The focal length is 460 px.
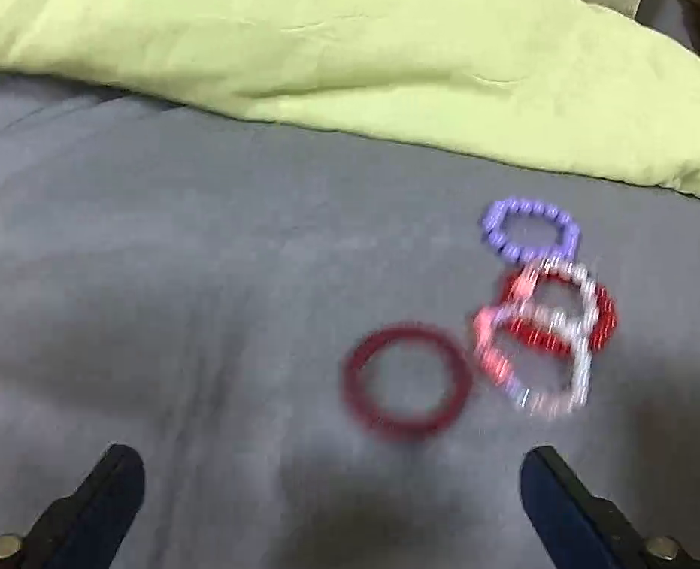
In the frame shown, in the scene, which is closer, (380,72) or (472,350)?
(472,350)

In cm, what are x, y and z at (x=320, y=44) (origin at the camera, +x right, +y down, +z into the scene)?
(-1.6, -14.8, 25.7)

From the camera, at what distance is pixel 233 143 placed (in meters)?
0.270

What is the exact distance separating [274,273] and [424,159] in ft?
0.439

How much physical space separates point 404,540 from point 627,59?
1.290 feet

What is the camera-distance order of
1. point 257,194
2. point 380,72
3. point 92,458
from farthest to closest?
point 380,72
point 257,194
point 92,458

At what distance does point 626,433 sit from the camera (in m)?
0.169

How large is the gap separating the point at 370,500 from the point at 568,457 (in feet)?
0.269

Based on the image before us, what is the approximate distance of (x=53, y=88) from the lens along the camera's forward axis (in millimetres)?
289

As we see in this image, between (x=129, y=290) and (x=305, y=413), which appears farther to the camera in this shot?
(x=129, y=290)

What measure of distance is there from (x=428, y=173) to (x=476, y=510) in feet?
0.635

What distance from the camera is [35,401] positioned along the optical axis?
14.9cm

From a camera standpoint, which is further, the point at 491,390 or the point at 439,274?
the point at 439,274

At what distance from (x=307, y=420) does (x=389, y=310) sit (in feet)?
0.203

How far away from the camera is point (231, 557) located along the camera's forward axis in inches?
4.96

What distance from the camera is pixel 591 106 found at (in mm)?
296

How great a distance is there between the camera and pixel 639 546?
62 millimetres

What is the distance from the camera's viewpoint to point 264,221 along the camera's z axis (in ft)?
0.744

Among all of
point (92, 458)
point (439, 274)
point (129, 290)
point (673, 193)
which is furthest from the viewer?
point (673, 193)

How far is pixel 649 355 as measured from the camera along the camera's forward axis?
19.9 centimetres

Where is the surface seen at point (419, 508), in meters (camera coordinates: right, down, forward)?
(0.024, 0.076, 0.143)

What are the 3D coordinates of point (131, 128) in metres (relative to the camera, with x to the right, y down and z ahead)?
(-0.144, -0.107, 0.271)
